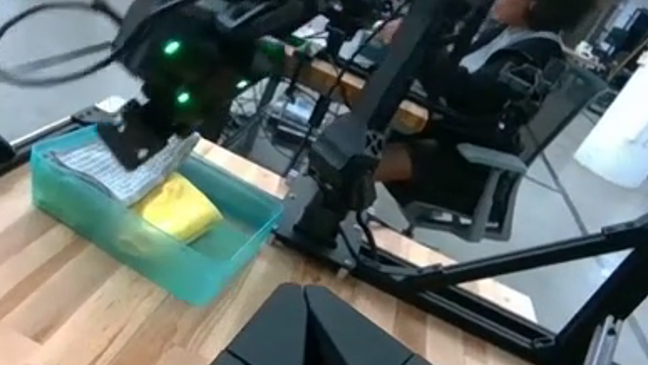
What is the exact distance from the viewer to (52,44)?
3374mm

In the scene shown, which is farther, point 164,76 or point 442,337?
point 442,337

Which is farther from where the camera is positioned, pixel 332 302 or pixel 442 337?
pixel 442 337

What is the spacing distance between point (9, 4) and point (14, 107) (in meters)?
1.589

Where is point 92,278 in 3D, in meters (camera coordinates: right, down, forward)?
(-0.239, 0.099, 0.532)

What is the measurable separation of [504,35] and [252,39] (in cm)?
30.8

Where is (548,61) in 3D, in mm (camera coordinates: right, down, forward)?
(239, -130, 624)

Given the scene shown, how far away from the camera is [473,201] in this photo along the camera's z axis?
0.685 metres

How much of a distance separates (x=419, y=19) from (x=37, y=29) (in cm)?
364.3

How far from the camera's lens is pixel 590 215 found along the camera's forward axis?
13.219 feet

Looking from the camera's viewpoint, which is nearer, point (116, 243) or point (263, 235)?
point (116, 243)

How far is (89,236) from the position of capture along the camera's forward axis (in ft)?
1.885

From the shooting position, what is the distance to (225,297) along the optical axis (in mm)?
601

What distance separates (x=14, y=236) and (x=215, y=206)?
26.1cm

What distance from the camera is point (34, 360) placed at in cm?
42.1

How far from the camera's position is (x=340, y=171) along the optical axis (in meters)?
0.664

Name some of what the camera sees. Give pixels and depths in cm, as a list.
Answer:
- seated person (526, 27): 61.5 cm

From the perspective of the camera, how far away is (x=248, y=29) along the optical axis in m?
0.452
